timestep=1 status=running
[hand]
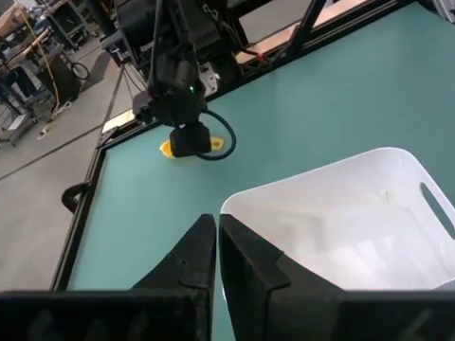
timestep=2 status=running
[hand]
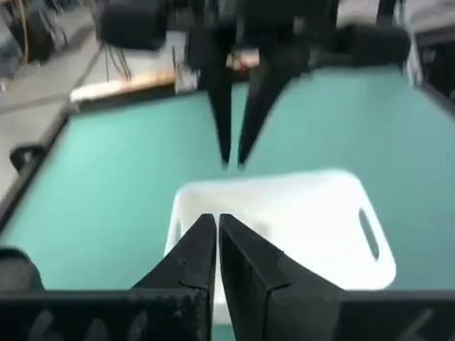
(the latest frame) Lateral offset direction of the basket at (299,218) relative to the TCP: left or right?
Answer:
right
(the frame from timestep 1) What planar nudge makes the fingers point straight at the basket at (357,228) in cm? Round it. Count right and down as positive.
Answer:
[17, 11]
